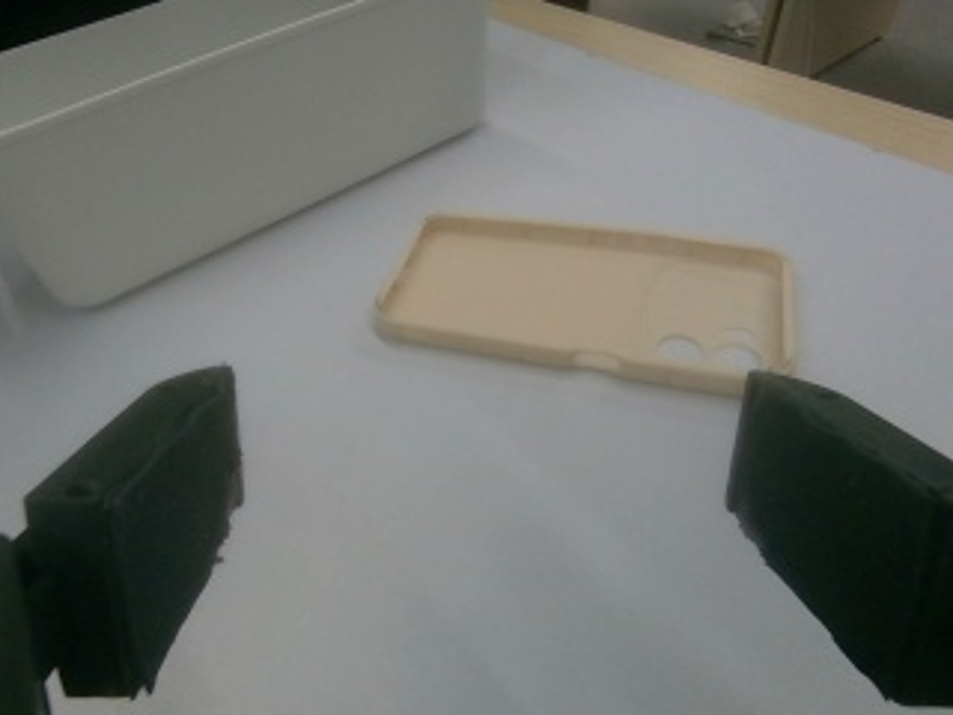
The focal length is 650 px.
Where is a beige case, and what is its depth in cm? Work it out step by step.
Pixel: (641, 305)
Edges: (398, 273), (791, 327)
Apparent span = sqrt((791 - 398)^2 + (327 - 273)^2) = 397 px
Actual span: about 16.9 cm
Depth = focal length * actual span / apparent span = 650 * 16.9 / 397 = 27.7 cm
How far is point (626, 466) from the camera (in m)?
0.226
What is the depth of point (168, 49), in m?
0.367
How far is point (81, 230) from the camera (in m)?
0.288
